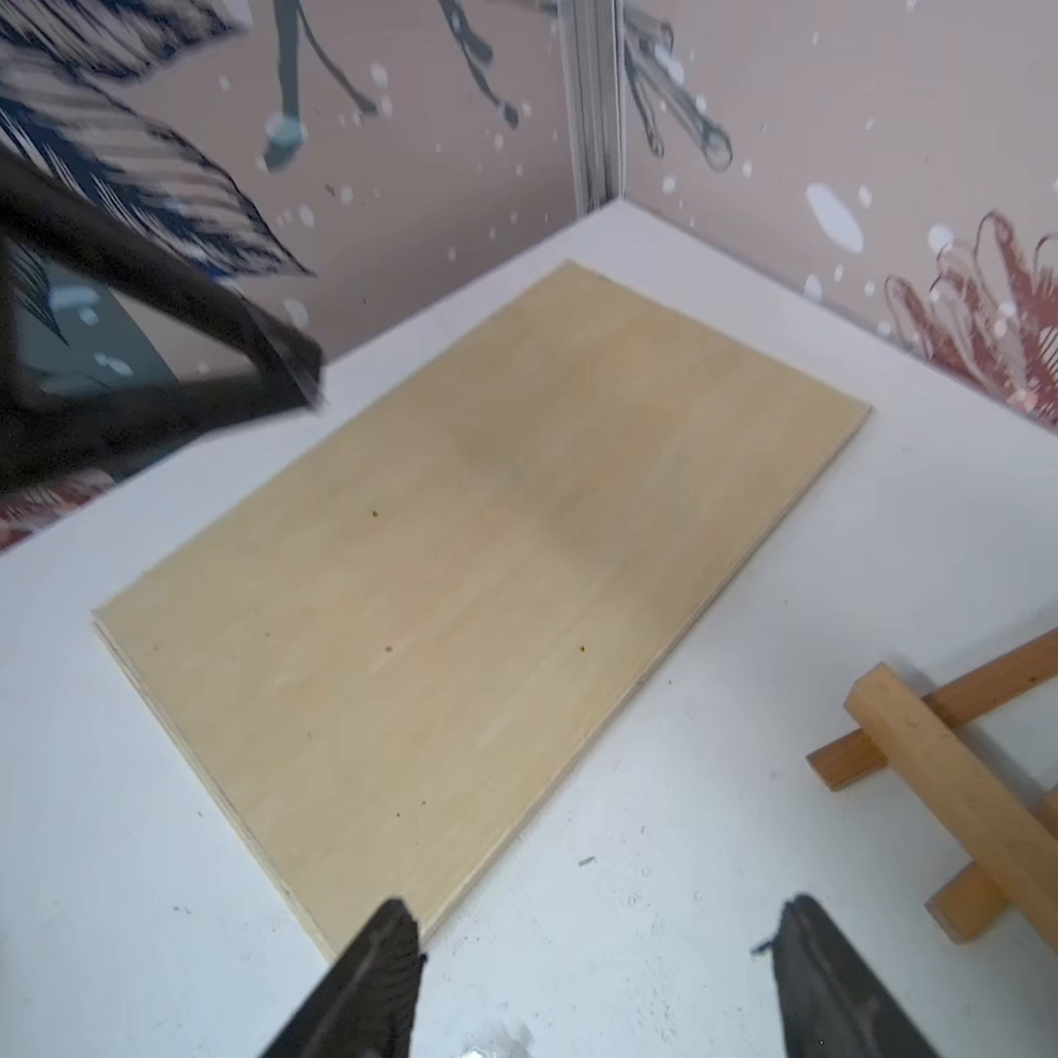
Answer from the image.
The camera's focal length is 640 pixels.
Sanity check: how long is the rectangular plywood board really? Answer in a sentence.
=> I'd say 0.449 meters.
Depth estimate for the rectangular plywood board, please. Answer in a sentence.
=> The rectangular plywood board sits about 0.378 meters away.
